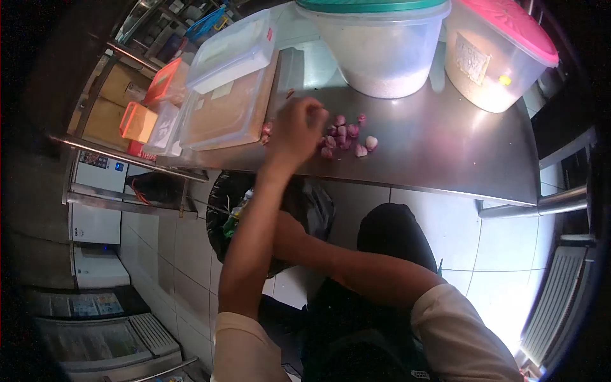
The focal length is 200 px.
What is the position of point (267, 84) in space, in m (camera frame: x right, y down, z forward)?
(-0.098, -0.286, 0.453)

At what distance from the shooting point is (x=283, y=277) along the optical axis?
0.76m

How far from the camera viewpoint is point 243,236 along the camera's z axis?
27.2cm

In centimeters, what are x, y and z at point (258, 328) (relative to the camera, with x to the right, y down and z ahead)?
(-7.1, 21.1, 24.1)

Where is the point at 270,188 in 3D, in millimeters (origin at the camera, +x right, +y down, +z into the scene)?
(-48, -5, 271)

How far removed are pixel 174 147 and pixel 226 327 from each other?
0.60 metres

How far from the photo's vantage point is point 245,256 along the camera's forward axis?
26.9cm

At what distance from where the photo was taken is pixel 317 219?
1.534 ft

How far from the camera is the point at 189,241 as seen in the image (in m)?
1.04

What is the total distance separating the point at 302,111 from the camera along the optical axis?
289mm

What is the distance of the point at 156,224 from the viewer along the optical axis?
1.17m

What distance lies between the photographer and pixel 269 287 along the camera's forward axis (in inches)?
30.07

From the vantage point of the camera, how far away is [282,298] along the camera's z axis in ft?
2.50
